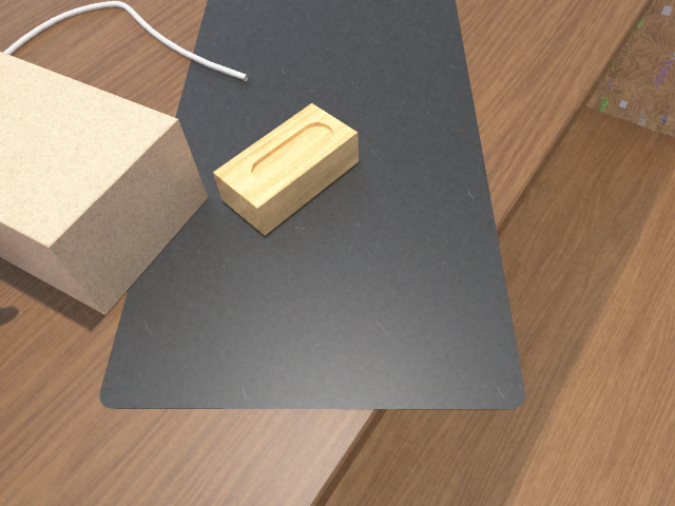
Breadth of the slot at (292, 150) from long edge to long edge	1.0 in
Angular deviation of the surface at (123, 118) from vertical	90°
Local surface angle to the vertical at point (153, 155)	0°
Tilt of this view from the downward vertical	35°
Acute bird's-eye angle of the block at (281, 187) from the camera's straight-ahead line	49°
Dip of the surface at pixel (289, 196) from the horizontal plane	90°
